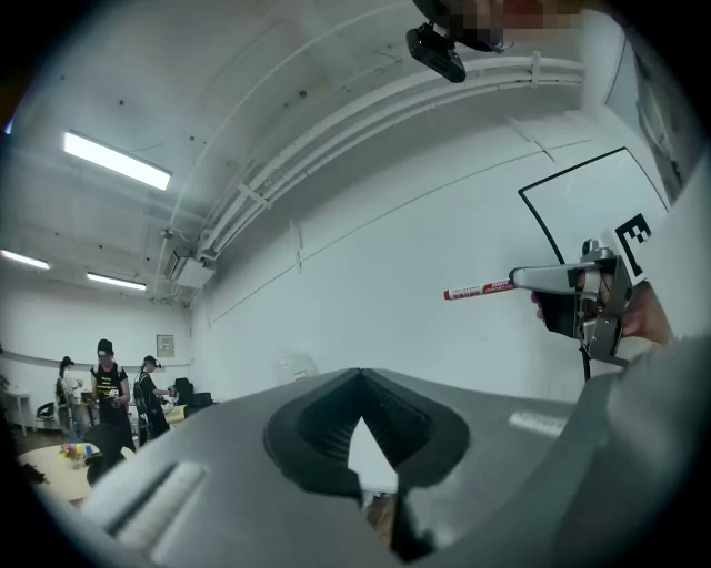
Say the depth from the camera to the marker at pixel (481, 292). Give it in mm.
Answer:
Roughly 170mm.
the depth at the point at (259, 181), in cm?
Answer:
The point at (259, 181) sits about 119.9cm away.
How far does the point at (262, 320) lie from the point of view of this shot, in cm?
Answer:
Its depth is about 168.6cm.
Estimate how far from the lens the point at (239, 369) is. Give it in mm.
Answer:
That's 1788mm.
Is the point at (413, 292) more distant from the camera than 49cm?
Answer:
yes
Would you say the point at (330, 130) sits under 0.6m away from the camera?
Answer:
no
